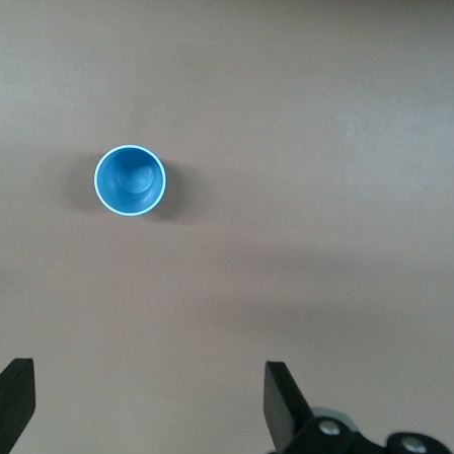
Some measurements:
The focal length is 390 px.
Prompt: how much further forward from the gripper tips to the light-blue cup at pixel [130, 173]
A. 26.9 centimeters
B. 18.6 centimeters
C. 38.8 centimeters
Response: C

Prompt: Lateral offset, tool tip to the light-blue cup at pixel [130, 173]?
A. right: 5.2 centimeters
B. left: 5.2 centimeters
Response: B

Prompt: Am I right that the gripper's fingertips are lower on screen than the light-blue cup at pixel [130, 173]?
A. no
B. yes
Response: B

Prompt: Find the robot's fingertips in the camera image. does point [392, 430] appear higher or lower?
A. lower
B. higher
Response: A

